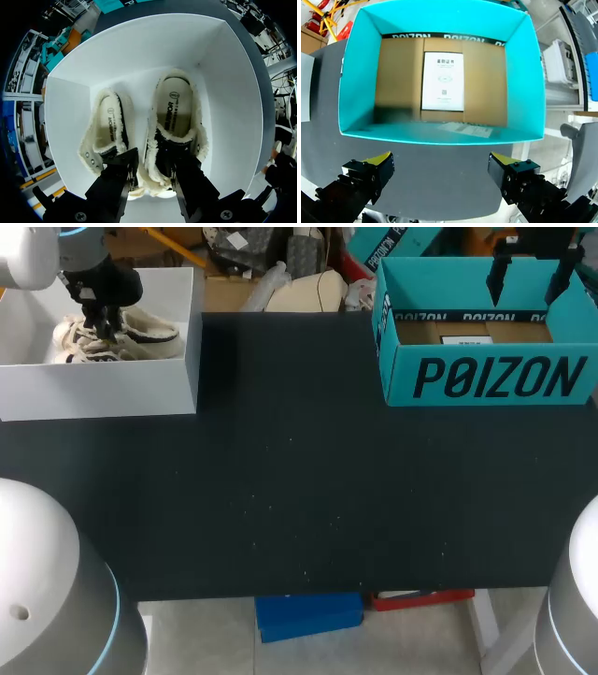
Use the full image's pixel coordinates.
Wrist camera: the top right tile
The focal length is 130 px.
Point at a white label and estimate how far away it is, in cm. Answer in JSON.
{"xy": [442, 80], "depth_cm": 34.7}
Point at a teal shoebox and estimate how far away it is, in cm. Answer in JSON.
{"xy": [356, 74], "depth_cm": 23.4}
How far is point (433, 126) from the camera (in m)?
0.298
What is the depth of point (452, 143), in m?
0.194
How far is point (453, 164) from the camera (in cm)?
35.2
